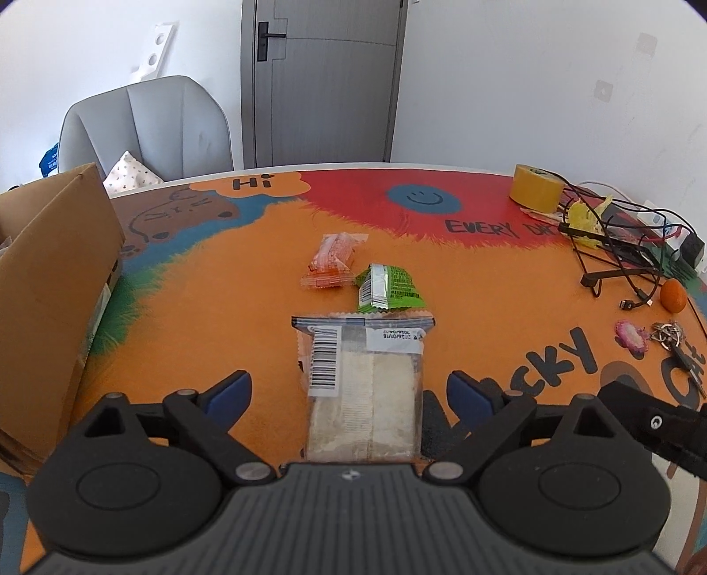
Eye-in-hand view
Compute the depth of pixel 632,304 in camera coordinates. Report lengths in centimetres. The camera is separated from pixel 632,304 by 25.0 centimeters.
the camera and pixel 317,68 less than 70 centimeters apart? no
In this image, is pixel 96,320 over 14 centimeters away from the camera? yes
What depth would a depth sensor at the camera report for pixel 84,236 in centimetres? The camera is separated from pixel 84,236 by 16.4 centimeters.
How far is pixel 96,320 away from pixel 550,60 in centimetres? Between pixel 96,320 and pixel 550,60, the distance is 111.9 centimeters.
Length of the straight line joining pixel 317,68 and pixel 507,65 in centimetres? The Euclidean distance from pixel 317,68 to pixel 507,65 measures 106.0 centimeters.
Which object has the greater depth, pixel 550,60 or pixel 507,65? Measured from the camera, the farther of pixel 550,60 and pixel 507,65 is pixel 507,65.
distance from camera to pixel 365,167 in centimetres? Seen from the camera, pixel 365,167 lies at a depth of 46.6 centimeters.
